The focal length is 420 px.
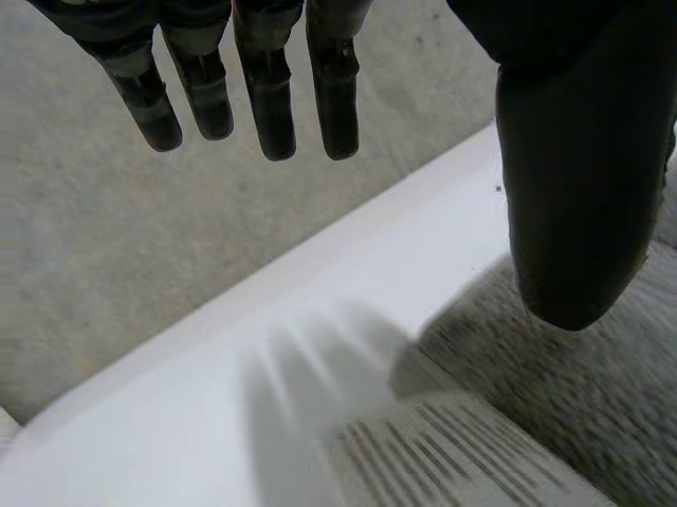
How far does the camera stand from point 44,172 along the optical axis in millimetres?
450

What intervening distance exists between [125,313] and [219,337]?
0.20 metres

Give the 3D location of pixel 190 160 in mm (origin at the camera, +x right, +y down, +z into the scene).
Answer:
(-177, -116, 494)

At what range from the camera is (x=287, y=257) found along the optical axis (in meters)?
0.52

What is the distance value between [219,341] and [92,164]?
271 mm

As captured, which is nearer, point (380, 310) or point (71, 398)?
point (380, 310)

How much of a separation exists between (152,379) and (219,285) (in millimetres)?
184

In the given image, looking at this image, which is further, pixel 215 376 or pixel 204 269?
pixel 204 269

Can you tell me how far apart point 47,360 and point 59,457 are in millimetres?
217

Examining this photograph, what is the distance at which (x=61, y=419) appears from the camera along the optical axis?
401 millimetres

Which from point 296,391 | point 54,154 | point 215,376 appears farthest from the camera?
point 54,154

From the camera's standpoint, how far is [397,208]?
1.477ft

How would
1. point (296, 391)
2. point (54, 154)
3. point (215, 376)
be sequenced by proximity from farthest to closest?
point (54, 154) > point (215, 376) > point (296, 391)

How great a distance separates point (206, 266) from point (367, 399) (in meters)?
0.39

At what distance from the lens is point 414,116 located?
1.892 feet

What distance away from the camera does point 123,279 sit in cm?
49.1

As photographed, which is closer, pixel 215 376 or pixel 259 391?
pixel 259 391

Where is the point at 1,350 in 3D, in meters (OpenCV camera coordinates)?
(-0.380, 0.105, 0.463)

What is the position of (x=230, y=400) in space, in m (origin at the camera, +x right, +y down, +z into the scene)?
(-0.064, 0.085, 0.243)

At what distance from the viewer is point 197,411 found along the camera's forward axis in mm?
254

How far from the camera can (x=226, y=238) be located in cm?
52.1

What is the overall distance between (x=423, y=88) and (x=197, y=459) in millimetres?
533

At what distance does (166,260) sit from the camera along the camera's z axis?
0.50 metres
